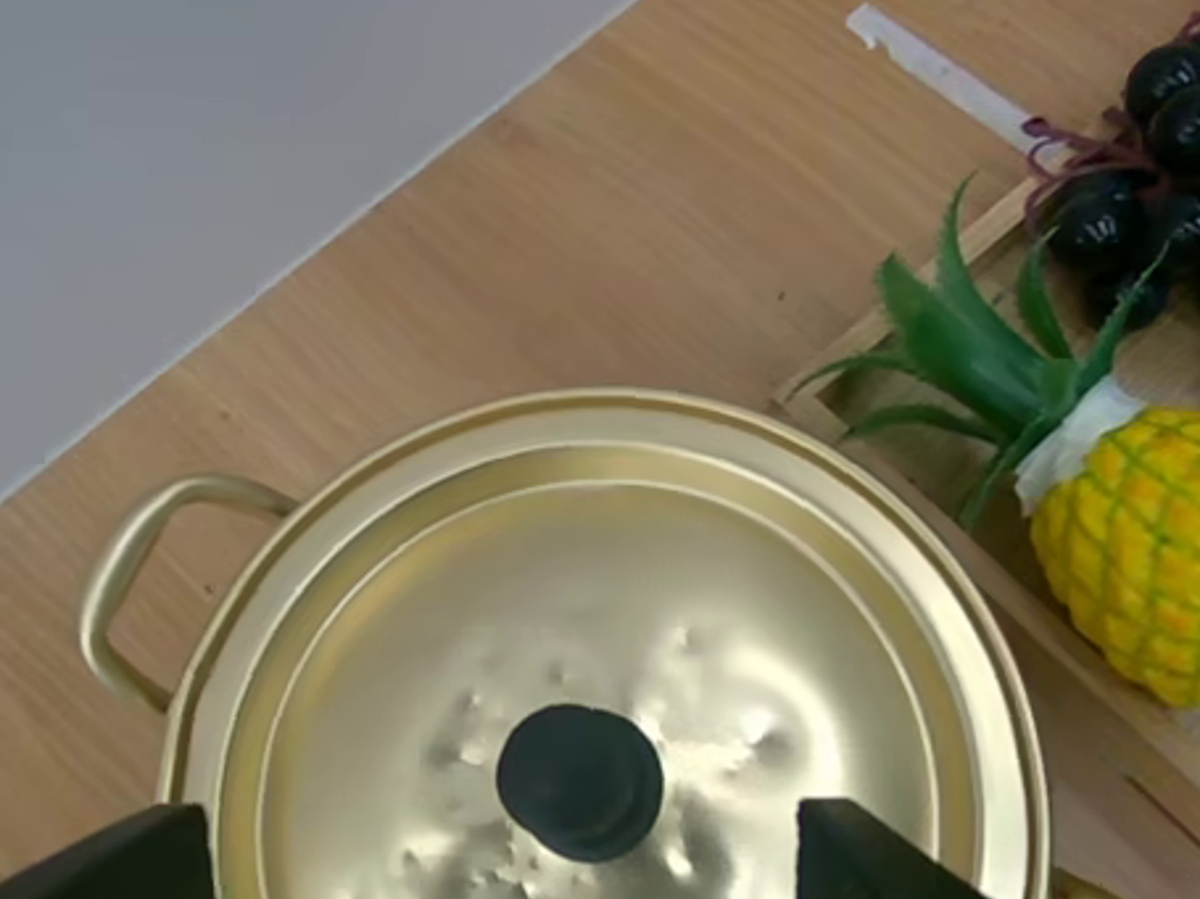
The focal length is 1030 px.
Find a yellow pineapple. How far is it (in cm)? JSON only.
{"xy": [1193, 549], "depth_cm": 20.8}
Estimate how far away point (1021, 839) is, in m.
0.185
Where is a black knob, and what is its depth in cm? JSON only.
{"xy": [578, 781], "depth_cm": 17.0}
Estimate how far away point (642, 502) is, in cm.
21.7
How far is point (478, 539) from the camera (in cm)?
21.8
